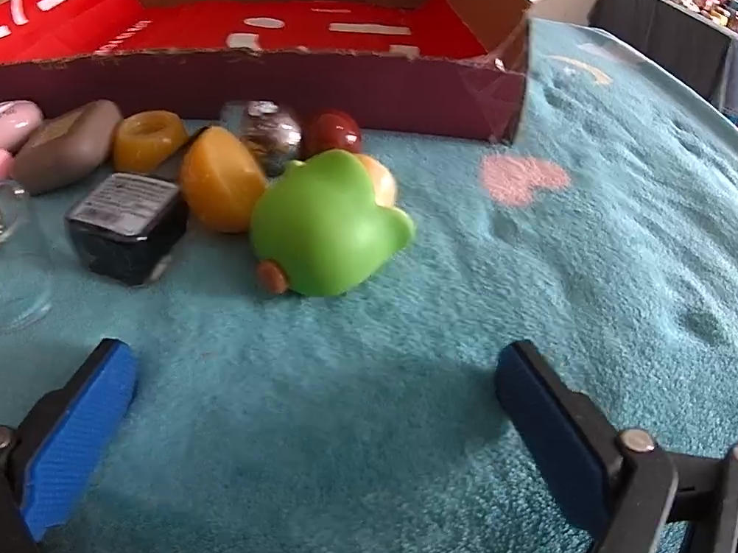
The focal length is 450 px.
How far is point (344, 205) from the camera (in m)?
0.123
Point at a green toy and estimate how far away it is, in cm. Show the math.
Pixel: (322, 233)
Edges: (260, 280), (372, 183)
Apparent size = sqrt((372 - 260)^2 + (280 - 183)^2) = 148 px
Real size: about 4.2 cm
Distance = focal length * real size / apparent size = 450 * 4.2 / 148 = 12.8 cm
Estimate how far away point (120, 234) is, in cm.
12.9
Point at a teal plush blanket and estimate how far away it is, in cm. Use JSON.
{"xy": [314, 481], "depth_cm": 8.9}
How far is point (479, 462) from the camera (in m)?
0.092
